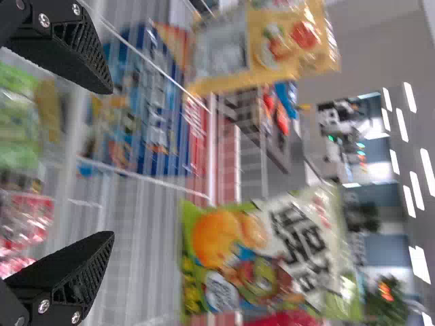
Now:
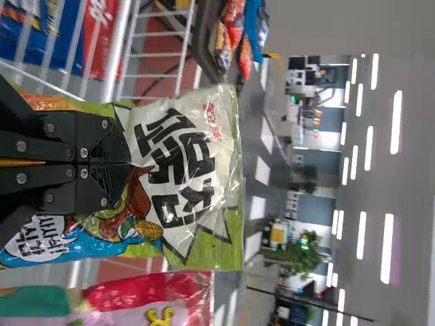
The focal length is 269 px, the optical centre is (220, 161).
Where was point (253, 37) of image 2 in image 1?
[284, 98]
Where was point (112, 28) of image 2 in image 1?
[206, 140]
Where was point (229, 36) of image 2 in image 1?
[266, 105]
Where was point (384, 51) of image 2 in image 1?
[413, 80]
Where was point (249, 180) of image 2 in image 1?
hidden
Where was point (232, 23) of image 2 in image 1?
[266, 94]
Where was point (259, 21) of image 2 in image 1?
[286, 84]
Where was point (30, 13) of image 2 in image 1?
[162, 145]
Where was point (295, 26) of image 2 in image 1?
[319, 78]
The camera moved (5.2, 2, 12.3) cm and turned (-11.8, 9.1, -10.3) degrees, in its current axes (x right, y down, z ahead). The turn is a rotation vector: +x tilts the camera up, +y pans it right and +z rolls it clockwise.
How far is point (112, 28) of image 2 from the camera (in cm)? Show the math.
Same point in image 1: (206, 140)
Lens distortion: small
With the camera's turn undone = (206, 140) rotated by (11.8, -9.1, 10.3) degrees = (171, 75)
Disparity in x = 171 - 112 = 59 px
Pixels from centre = 171 - 220 = -49 px
Depth = (focal length * move right - pixels from centre * move ahead) / disparity = (269 * 5.2 - (-49) * 12.3) / 59 = (1398.8 - (-602.7)) / 59 = 2001.5 / 59 = 33.9 cm
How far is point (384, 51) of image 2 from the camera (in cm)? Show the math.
Same point in image 1: (413, 80)
Lens distortion: small
With the camera's turn undone = (413, 80) rotated by (11.8, -9.1, 10.3) degrees = (380, 59)
Disparity in y = 59 - 51 = 8 px, too small to triangulate
Depth by eye ~ 189.4 cm
